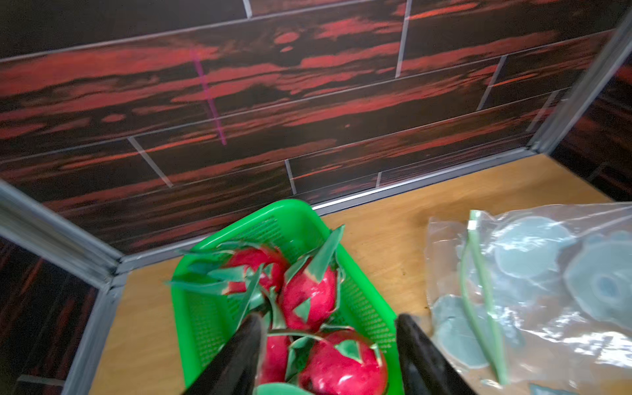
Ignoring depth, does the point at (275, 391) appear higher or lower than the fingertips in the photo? lower
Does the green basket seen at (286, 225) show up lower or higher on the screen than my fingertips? higher
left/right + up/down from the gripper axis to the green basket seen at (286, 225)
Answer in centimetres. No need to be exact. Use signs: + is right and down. (-7, 15)
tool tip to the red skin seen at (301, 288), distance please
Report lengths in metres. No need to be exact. 0.25
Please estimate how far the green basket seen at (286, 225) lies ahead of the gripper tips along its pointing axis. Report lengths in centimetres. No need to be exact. 31
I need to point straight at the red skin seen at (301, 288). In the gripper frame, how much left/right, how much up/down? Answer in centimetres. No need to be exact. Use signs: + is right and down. (-3, 17)
